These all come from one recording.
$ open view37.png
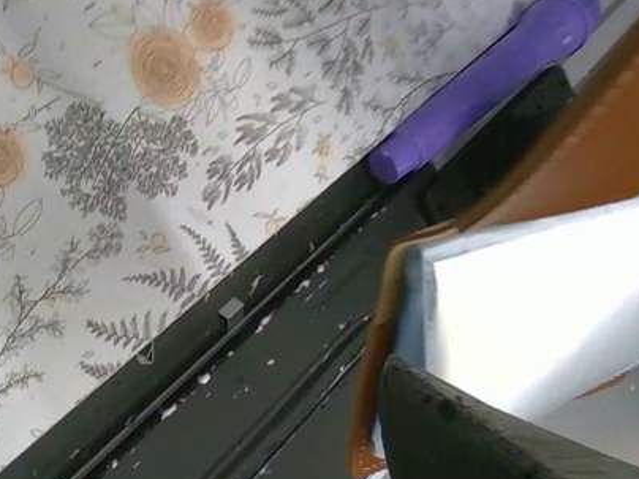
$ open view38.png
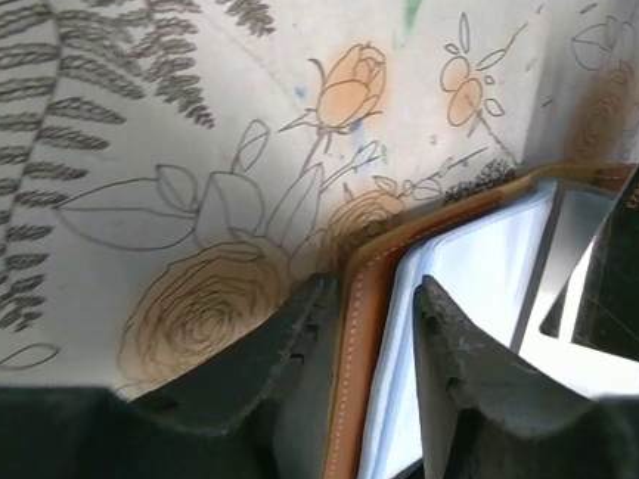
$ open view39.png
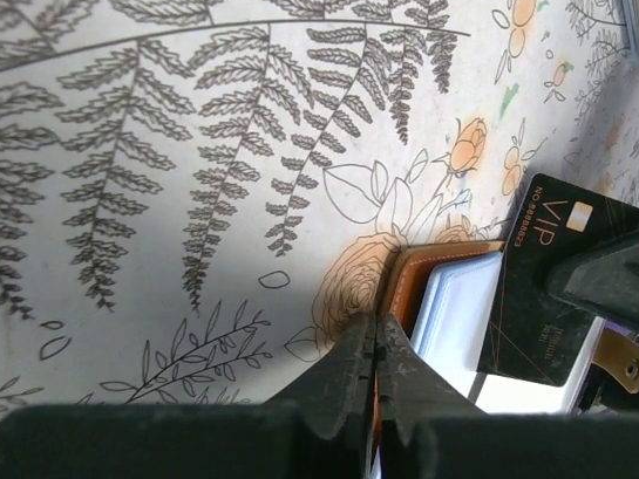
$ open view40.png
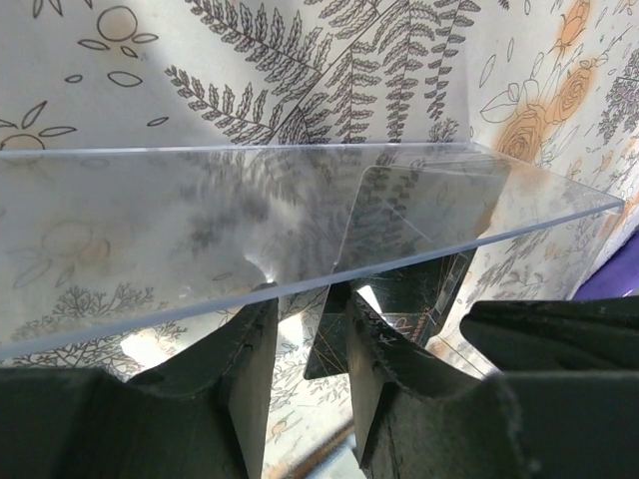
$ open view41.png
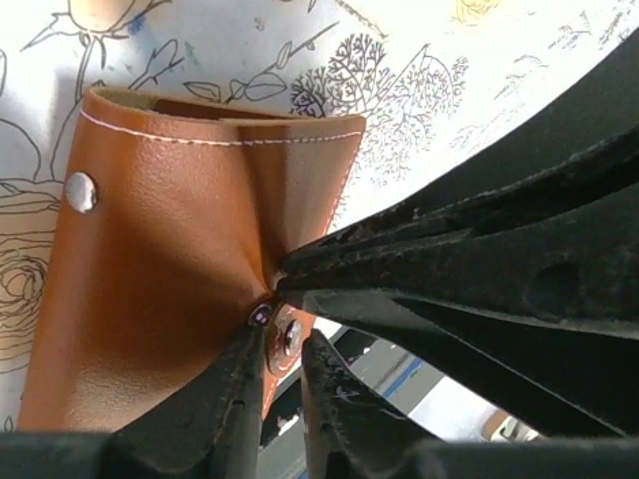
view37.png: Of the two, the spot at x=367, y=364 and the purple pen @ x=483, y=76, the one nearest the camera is the spot at x=367, y=364.
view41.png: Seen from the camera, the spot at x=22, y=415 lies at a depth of 12.1 cm.
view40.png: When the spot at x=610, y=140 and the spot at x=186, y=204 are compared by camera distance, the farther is the spot at x=610, y=140.
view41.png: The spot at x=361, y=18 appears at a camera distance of 13.9 cm.
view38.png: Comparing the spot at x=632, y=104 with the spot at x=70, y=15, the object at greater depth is the spot at x=632, y=104.
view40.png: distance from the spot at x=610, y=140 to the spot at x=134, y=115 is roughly 28.8 cm
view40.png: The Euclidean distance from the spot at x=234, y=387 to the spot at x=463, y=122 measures 14.6 cm.
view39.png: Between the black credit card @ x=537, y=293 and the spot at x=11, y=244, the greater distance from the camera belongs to the black credit card @ x=537, y=293.
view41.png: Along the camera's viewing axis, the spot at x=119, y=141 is 9.3 cm out.
